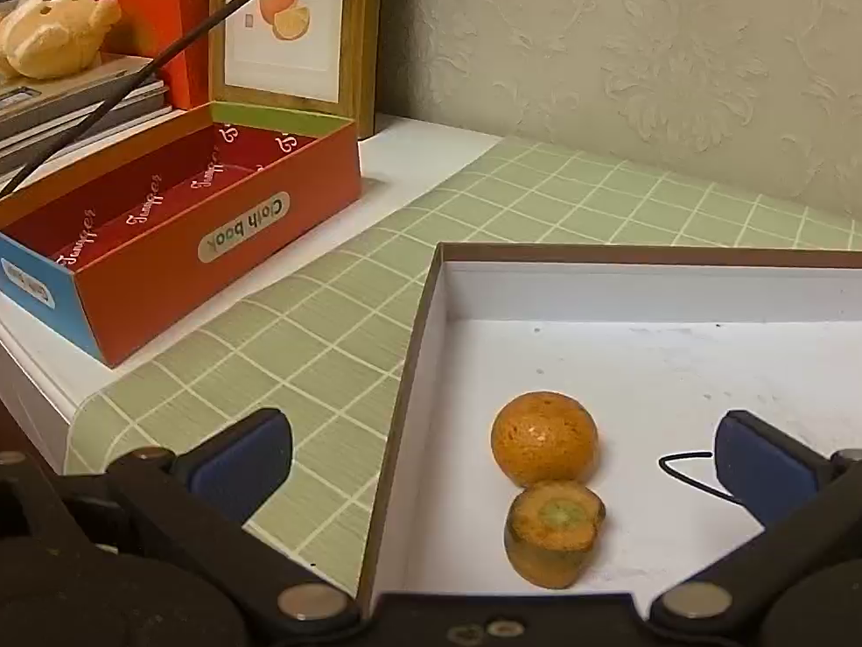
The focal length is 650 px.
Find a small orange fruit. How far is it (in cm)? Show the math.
Pixel: (544, 434)
Edge pixels: (491, 443), (597, 432)
Span in pixels = √((597 - 491)² + (443 - 432)²) = 107 px
Physical span ≈ 3.9 cm
Depth = focal length × physical span / span in pixels = 650 × 3.9 / 107 = 23.7 cm
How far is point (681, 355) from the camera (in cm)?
31.3
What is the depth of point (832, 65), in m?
0.431
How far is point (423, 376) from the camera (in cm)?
26.2
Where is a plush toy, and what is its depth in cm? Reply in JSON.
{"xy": [52, 36], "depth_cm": 58.7}
